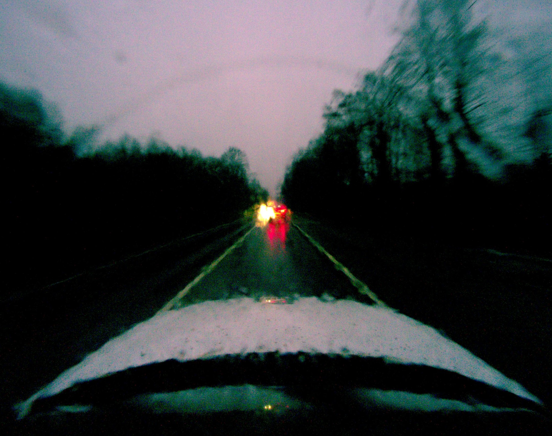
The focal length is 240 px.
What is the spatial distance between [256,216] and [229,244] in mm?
15181

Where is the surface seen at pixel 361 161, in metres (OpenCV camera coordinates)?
(10.11, -6.48, 28.28)

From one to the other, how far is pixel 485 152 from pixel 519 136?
2388 mm

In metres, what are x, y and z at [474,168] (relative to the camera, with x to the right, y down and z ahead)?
(10.49, -2.58, 12.73)

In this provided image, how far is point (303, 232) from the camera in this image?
14562 millimetres

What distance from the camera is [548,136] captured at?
13720 mm

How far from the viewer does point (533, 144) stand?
48.0 ft

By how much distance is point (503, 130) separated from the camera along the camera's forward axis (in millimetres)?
13374

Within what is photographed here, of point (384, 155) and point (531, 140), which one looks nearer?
point (531, 140)

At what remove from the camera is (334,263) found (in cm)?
671

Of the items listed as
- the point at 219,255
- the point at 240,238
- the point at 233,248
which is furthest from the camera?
the point at 240,238

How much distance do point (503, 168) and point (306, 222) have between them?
1445cm

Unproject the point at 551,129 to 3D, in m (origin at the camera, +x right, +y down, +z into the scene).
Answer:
(15.79, -4.99, 13.78)

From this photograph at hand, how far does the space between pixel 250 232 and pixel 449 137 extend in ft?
41.8

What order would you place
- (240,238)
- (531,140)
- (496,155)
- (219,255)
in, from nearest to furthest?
(219,255) → (240,238) → (496,155) → (531,140)

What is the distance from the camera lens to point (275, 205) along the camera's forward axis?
24.0m

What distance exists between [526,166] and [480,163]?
6.53 feet

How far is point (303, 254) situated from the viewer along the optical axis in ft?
25.4

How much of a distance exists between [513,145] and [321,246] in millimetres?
12643

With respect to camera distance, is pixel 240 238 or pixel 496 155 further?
pixel 496 155

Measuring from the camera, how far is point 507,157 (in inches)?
485

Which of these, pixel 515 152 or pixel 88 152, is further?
pixel 88 152

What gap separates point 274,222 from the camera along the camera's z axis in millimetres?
24188
